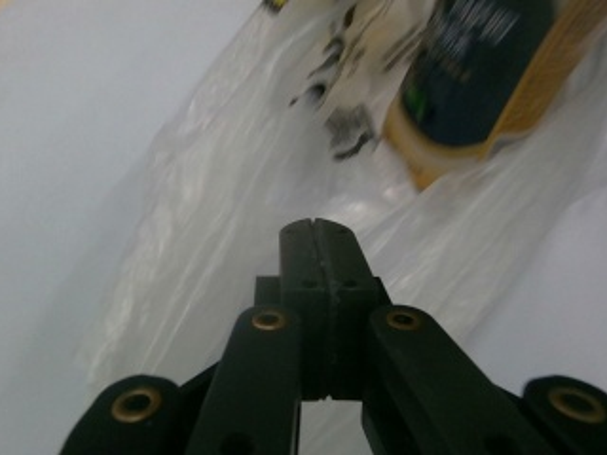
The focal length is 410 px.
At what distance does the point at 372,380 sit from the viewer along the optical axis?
2.89 inches

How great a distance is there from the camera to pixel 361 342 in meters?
0.08

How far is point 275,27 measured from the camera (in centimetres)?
24.6

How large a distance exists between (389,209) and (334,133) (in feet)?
0.16

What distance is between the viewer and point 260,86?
0.729 ft

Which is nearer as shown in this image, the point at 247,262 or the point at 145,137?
the point at 247,262

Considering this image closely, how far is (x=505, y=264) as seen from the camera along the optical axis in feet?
0.60

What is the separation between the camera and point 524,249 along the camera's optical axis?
0.19m

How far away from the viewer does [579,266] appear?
0.19 m

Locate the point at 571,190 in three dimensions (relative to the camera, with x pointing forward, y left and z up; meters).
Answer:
(0.206, -0.128, 0.018)

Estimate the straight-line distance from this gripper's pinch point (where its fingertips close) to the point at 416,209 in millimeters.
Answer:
95

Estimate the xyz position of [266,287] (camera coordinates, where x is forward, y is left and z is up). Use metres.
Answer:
(0.088, 0.008, -0.013)

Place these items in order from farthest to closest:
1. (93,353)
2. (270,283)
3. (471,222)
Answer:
(471,222) > (93,353) > (270,283)

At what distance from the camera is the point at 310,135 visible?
0.21 m

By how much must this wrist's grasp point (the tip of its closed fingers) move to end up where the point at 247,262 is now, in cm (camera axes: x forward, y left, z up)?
(6.0, 2.5, -0.7)

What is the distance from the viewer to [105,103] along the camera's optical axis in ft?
0.71

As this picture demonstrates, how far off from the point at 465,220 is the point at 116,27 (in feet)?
0.76

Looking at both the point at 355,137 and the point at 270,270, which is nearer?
the point at 270,270

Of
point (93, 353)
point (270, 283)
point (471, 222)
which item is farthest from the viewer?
point (471, 222)

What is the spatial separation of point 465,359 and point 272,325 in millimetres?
31

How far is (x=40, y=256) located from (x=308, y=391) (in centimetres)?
14.9

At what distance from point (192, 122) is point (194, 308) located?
0.335 ft

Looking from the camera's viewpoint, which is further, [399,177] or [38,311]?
[399,177]

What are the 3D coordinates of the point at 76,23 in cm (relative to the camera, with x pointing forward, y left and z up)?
(24.6, 14.2, 12.8)

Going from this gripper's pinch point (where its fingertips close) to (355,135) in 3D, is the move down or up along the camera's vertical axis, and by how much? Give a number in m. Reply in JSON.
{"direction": "up", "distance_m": 0.053}

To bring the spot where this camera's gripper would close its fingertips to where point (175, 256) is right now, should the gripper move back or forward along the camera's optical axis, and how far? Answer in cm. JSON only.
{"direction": "forward", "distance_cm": 6.0}

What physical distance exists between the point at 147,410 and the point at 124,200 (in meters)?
0.15
